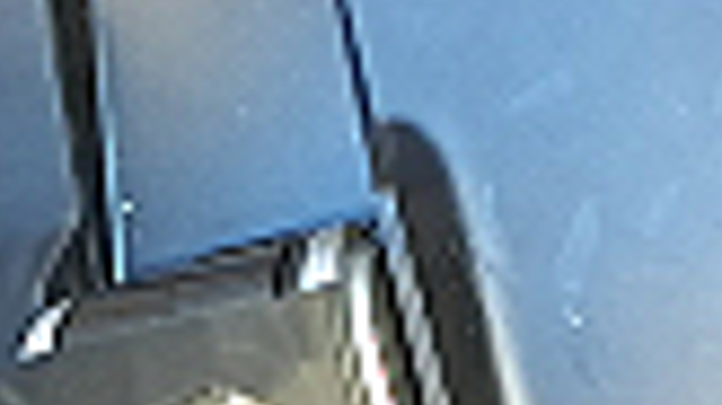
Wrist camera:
1. Estimate how far from the lens the spot at (145,30) is. [meters]
0.485m
2. Next, the distance between the spot at (409,118) and the spot at (145,30). [meters]
0.197m
3. The spot at (585,233) — depth (meters)?
0.361m
4. What's the z-distance of the spot at (515,110) from the camera (meters)?
0.376m
5. Depth reading at the spot at (400,39) (meters)?
0.396m
6. Distance of the spot at (506,400) from the lens (meters)?
0.357m
